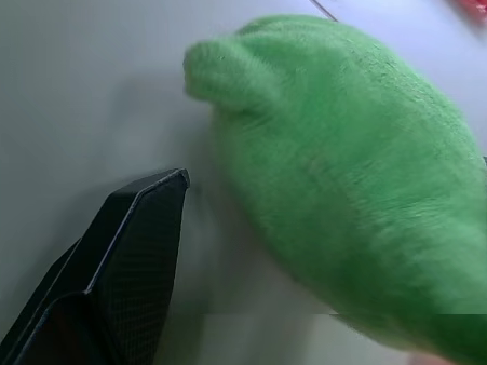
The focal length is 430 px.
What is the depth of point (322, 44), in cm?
9.5
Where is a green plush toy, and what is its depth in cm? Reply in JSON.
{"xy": [353, 164], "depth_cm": 7.7}
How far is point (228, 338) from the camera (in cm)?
9.8
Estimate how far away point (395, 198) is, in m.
0.071
